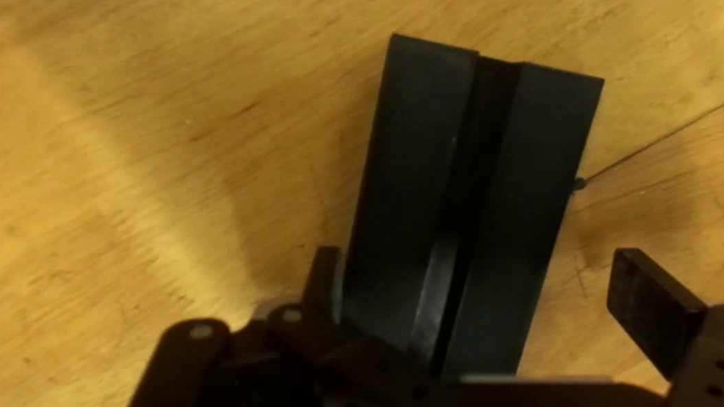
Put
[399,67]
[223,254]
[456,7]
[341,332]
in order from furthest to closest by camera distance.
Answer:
[223,254]
[456,7]
[399,67]
[341,332]

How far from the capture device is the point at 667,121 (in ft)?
0.55

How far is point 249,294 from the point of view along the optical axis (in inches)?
7.15

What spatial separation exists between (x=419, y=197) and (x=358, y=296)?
3.6 cm

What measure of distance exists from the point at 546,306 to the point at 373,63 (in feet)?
0.35

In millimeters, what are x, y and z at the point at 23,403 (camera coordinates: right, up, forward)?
(-123, -73, 191)

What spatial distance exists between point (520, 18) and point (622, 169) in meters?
0.06

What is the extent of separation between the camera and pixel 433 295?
0.504 feet

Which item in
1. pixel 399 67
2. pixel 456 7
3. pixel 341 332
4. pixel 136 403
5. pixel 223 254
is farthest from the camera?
pixel 223 254

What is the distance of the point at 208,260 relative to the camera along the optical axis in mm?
178

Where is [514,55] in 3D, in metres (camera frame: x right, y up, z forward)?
(0.049, 0.048, 0.160)

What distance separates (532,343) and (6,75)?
19.8 centimetres

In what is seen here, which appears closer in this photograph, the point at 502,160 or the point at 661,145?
the point at 502,160

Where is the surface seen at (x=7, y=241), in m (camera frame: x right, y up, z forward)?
(-0.118, -0.012, 0.174)

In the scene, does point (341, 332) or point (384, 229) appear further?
point (384, 229)

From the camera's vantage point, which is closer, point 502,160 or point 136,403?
point 136,403

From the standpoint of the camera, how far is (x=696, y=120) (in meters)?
0.17

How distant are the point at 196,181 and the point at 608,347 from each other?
162 millimetres

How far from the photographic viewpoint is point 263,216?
174 mm

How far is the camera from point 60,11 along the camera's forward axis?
0.504 feet

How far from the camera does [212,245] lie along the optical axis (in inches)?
6.94

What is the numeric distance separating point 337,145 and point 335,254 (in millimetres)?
39

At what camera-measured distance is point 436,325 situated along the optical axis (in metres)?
0.16
